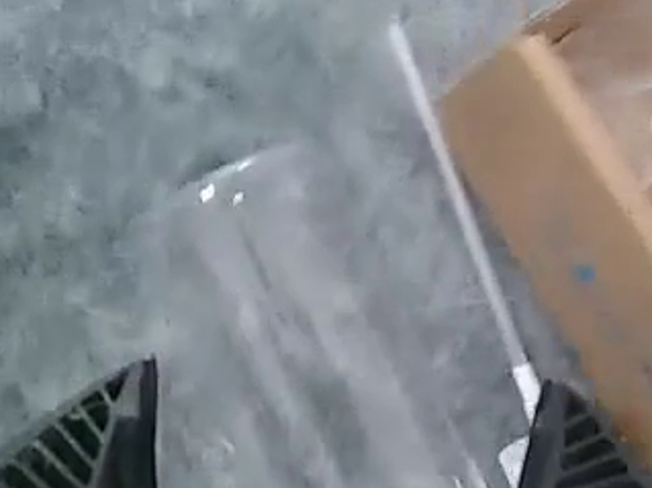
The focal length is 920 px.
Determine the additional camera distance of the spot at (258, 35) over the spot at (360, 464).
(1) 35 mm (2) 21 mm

1

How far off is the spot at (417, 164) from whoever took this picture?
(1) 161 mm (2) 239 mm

2

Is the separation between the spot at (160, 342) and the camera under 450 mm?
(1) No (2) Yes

2

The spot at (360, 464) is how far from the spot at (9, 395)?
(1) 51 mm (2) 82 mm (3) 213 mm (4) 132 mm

2

